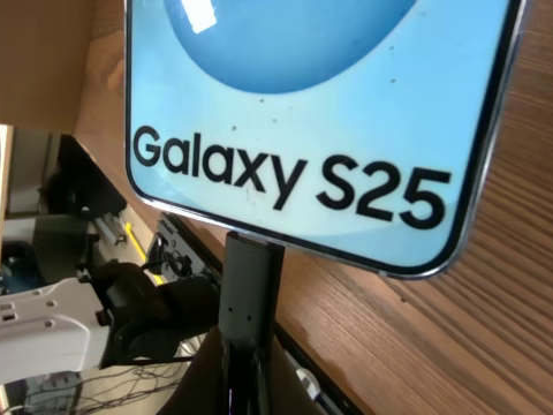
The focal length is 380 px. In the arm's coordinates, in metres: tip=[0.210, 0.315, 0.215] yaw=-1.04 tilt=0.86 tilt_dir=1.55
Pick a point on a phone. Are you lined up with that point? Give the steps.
Phone: pixel (313, 104)
Spot straight below the gripper: (477, 253)
Error right in the picture ≈ 0.033 m (as if seen from straight overhead; perspective puts the point's pixel left of the landing spot)
Error up in the picture ≈ 0.052 m
Picture right, in the arm's axes = (cos(yaw), sin(yaw)) = (cos(-1.04), sin(-1.04)) = (0.506, -0.862)
Picture up, in the arm's axes = (-sin(yaw), cos(yaw)) = (0.862, 0.506)
Move = error right × picture right + error up × picture up = 0.033 × (0.506, -0.862) + 0.052 × (0.862, 0.506) = (0.062, -0.002) m
Target = tip + move = (0.210, 0.315) + (0.062, -0.002) = (0.272, 0.313) m
Distance to move = √(0.062² + (-0.002)²) = 0.062 m
Lined up (within 0.02 m)? 0.062 ≥ 0.02, so no
